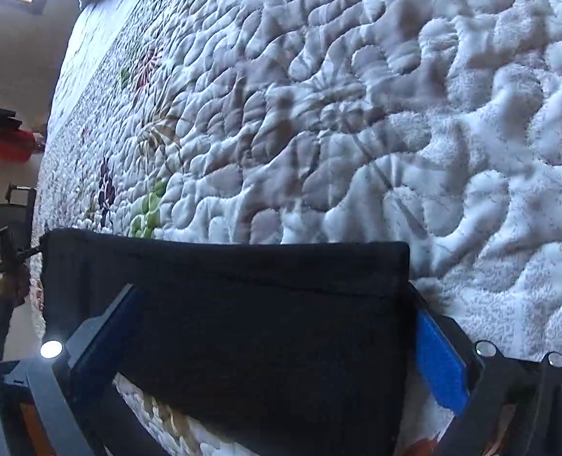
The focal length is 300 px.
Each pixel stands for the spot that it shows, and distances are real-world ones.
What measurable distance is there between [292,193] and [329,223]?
0.81 inches

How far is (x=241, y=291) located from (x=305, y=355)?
3.9cm

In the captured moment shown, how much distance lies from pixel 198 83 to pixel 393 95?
124 mm

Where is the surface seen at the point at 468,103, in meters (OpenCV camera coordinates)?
(0.059, -0.037, 0.073)

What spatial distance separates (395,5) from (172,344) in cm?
19.9

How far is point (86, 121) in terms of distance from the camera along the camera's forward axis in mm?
378

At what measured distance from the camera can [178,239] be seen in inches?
6.37

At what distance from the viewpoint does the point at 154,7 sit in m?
0.251

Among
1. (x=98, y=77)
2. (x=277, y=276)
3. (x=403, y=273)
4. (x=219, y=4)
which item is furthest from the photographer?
(x=98, y=77)

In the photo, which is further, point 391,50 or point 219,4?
point 219,4

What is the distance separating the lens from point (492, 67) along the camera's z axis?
0.066 meters

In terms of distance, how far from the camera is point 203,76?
0.527ft

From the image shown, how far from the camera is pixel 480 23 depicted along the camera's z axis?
0.066 meters

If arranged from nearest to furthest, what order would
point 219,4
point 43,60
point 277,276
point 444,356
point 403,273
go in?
point 444,356
point 403,273
point 277,276
point 219,4
point 43,60

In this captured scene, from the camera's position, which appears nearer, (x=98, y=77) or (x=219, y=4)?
(x=219, y=4)

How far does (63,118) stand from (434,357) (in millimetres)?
946

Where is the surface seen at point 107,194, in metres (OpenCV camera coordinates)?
(-0.168, -0.031, 0.254)

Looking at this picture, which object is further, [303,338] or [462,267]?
[303,338]

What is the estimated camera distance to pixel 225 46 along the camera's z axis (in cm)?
15.0

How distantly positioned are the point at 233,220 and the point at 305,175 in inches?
1.62

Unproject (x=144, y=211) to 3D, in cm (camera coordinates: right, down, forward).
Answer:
(-9.6, -1.1, 19.3)

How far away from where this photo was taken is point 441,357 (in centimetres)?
6.9

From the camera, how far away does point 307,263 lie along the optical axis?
4.22 inches
